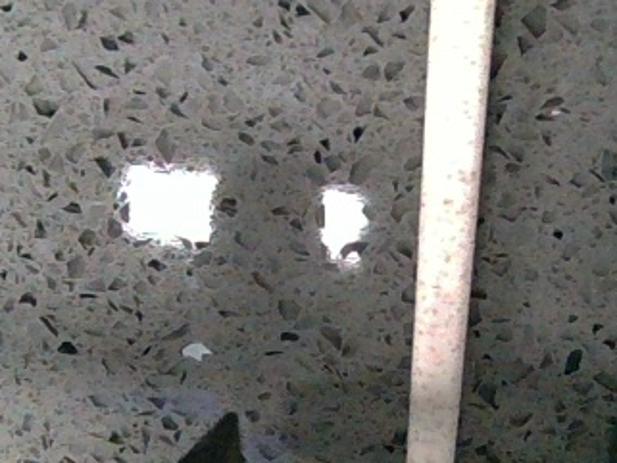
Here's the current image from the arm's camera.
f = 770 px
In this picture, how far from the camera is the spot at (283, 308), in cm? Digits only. 10
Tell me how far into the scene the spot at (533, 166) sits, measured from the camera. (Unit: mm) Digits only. 93
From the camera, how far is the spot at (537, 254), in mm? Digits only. 96
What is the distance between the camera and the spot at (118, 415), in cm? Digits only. 11
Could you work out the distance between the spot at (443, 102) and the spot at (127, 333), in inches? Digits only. 2
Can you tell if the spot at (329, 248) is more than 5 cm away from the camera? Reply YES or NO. YES
